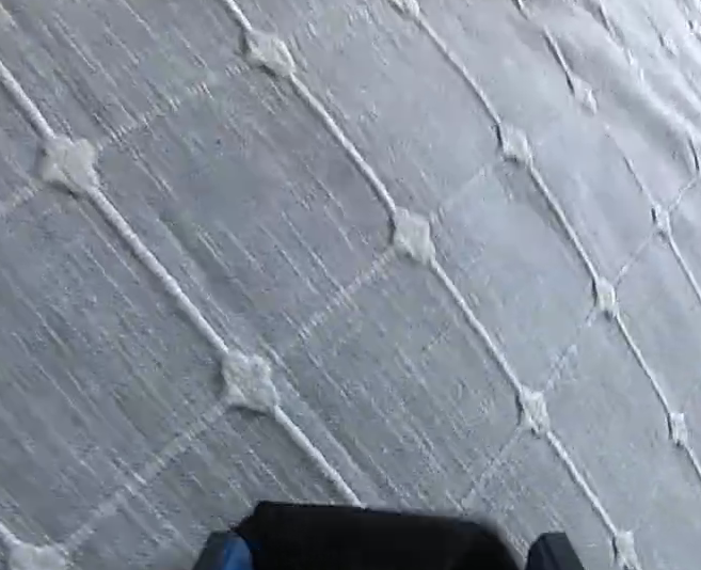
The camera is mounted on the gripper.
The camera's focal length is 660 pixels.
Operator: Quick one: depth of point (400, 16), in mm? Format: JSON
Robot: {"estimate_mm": 207}
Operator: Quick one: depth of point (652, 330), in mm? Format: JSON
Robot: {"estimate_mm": 233}
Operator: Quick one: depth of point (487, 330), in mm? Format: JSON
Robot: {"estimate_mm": 187}
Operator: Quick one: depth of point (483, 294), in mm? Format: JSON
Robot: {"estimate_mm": 191}
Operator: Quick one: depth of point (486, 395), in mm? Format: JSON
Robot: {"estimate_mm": 181}
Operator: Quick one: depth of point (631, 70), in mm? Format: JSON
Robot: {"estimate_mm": 282}
